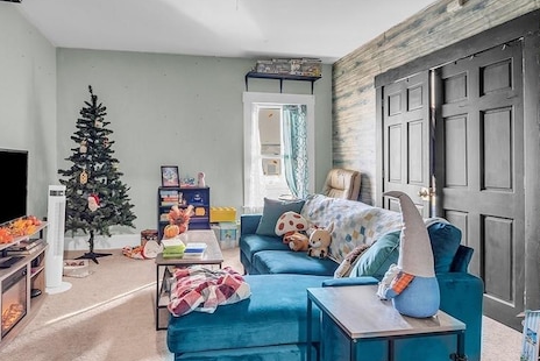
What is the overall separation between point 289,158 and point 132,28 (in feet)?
9.21

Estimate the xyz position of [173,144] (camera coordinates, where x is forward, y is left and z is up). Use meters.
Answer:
(5.10, 1.36, 0.50)

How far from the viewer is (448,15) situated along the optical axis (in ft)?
10.9

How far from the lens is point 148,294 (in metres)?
3.24

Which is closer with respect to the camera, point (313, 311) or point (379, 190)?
point (313, 311)

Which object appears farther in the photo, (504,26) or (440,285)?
(504,26)

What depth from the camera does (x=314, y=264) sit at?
2793 millimetres

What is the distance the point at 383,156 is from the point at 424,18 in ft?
4.94

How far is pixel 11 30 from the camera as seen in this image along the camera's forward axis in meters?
3.26

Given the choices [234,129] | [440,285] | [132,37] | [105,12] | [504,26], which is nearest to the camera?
[440,285]

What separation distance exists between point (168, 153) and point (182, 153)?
19 cm

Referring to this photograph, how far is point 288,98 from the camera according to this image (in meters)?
5.49

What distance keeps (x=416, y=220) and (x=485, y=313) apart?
208 cm

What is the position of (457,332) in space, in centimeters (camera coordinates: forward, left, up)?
(142, -68, -55)

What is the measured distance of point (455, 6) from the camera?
10.3 feet

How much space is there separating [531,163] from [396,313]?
5.89 ft

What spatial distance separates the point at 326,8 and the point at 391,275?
9.42 ft

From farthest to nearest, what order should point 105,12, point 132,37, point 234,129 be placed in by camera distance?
point 234,129 > point 132,37 > point 105,12

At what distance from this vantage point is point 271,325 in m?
1.78

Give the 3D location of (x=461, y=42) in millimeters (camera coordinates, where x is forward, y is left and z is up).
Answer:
(3149, -1574, 1147)

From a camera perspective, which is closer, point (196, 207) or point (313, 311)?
point (313, 311)

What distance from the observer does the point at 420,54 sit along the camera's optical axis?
12.2 ft

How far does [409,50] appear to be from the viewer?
153 inches
